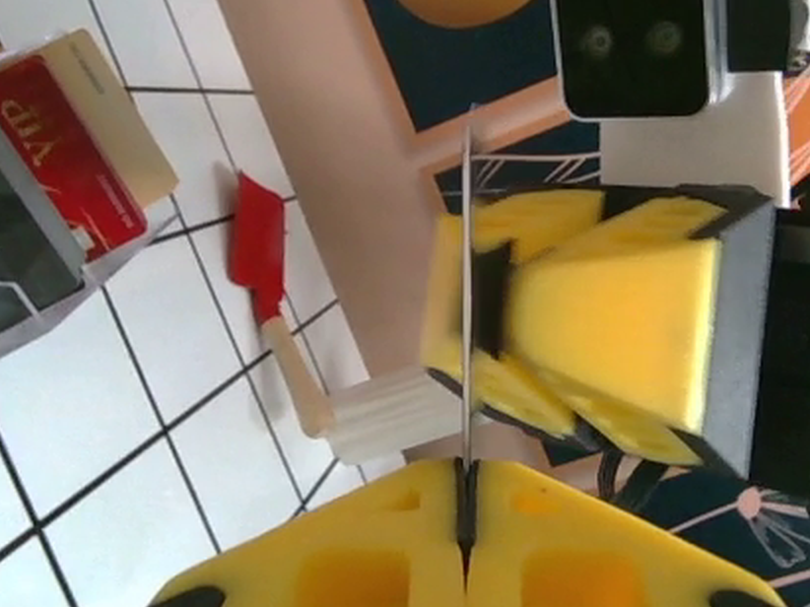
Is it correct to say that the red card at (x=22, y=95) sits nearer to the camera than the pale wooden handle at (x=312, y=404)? yes
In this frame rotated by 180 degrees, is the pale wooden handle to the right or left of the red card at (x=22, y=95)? left
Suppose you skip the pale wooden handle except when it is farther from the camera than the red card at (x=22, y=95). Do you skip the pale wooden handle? no
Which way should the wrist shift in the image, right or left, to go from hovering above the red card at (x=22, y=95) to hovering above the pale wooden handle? right
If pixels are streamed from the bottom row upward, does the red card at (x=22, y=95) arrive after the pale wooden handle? yes
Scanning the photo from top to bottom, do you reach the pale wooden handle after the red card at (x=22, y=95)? yes
